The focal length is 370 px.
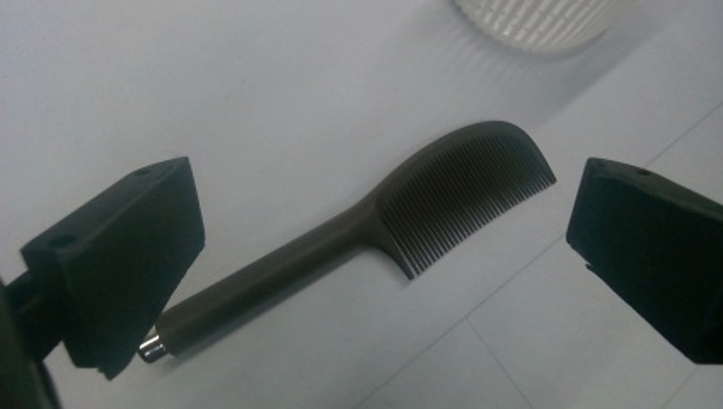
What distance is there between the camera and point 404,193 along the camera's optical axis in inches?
7.27

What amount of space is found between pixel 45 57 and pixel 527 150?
0.856 ft

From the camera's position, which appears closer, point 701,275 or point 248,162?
point 701,275

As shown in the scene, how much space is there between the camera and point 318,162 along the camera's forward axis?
19.4 cm

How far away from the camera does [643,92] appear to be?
23.3cm

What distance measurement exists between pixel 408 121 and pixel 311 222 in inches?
3.07

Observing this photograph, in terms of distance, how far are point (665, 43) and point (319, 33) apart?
9.05 inches

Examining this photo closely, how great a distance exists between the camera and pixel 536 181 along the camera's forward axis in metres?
0.206

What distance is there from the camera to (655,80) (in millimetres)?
236

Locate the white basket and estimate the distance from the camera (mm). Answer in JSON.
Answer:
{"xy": [539, 16], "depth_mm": 197}

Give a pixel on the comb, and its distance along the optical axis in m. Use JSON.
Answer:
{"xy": [367, 244], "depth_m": 0.179}

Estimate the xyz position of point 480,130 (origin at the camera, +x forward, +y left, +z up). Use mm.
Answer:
(202, -65, 41)

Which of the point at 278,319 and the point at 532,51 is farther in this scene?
the point at 532,51

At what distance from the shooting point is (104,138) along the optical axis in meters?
0.183

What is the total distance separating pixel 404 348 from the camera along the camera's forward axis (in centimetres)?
17.5

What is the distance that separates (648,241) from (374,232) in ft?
0.387

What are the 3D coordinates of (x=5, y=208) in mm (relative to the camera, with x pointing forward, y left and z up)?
(168, 163, -2)

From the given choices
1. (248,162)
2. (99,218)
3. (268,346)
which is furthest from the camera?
(248,162)

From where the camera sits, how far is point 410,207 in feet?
0.606
